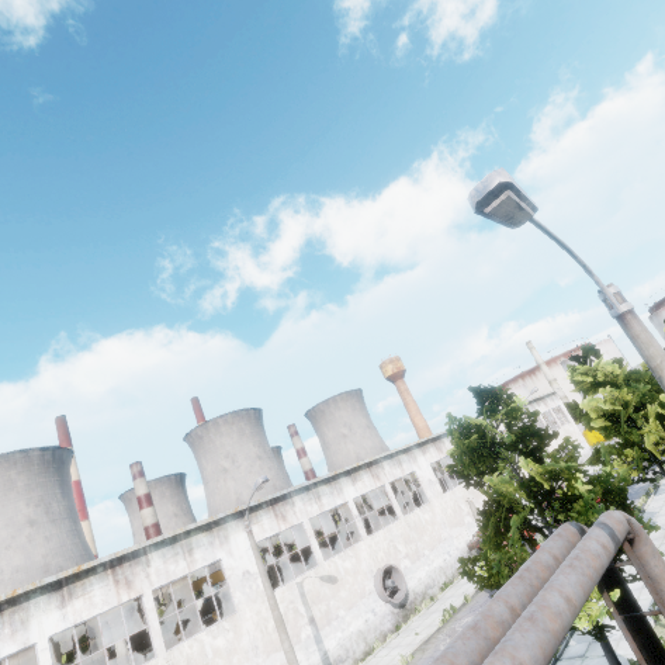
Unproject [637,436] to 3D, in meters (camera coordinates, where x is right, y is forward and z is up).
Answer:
(15.94, 23.18, -5.54)

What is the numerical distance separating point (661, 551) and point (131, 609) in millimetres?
36020

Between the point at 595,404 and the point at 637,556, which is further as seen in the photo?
the point at 595,404

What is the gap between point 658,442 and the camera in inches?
854

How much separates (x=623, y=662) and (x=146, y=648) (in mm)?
33410

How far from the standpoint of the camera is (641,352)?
231 inches

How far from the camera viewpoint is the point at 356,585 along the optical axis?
89.2ft

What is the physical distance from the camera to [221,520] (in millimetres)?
24248

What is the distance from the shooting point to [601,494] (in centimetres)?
1257

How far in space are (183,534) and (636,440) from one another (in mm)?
23732

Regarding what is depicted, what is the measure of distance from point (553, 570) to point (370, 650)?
21.6 m

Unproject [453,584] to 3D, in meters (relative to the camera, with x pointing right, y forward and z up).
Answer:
(8.48, 31.11, -17.74)

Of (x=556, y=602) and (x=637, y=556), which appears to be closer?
(x=556, y=602)

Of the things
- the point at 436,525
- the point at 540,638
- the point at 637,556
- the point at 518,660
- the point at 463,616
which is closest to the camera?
the point at 518,660

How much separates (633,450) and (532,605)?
21.0 m

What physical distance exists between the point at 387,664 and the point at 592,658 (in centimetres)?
1144

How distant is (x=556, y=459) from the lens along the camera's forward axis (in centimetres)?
1182

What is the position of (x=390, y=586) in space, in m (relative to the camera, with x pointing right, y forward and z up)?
(3.64, 28.03, -16.12)

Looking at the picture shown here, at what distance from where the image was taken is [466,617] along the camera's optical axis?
79.2 feet

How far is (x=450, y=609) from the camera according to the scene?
2584 centimetres

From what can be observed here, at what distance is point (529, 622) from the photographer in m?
6.33

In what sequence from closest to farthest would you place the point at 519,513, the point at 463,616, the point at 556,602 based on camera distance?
1. the point at 556,602
2. the point at 519,513
3. the point at 463,616
